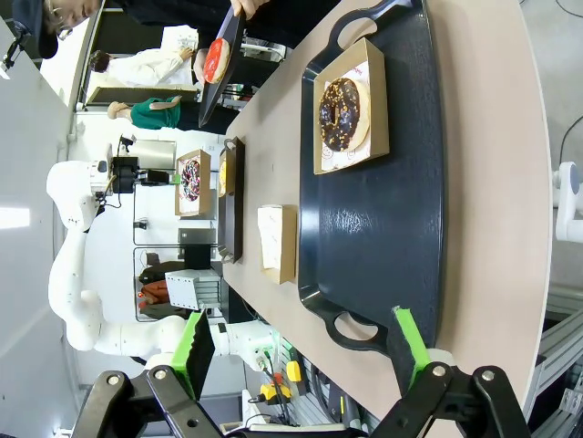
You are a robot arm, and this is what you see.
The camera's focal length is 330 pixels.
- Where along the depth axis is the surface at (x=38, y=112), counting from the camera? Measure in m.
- 2.552 m from the camera.
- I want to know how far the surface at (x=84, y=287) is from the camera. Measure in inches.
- The depth is 142.7 in.
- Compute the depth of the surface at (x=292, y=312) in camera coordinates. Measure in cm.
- The camera is 60.9 cm from the surface at (x=292, y=312).
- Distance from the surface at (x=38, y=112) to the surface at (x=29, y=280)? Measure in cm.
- About 171.2 cm, straight-line.
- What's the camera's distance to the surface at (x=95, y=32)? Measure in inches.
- Depth: 124.8 in.
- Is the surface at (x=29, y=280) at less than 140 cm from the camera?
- No.
